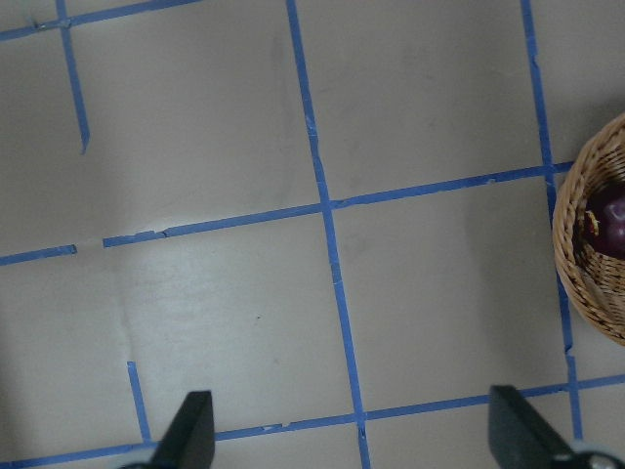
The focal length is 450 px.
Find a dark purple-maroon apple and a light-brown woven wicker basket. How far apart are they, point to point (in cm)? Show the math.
Dark purple-maroon apple: at (604, 227), depth ≈ 45.3 cm
Light-brown woven wicker basket: at (593, 276), depth ≈ 47.3 cm
Gap across the image ≈ 5.1 cm
Depth gap = 47.3 - 45.3 = 2.0 cm
Total distance = sqrt(gap across the image^2 + depth gap^2) = sqrt(5.1^2 + 2.0^2) = 5.5 cm
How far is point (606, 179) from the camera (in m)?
0.462
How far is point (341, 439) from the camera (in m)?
0.513
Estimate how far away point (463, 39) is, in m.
0.467
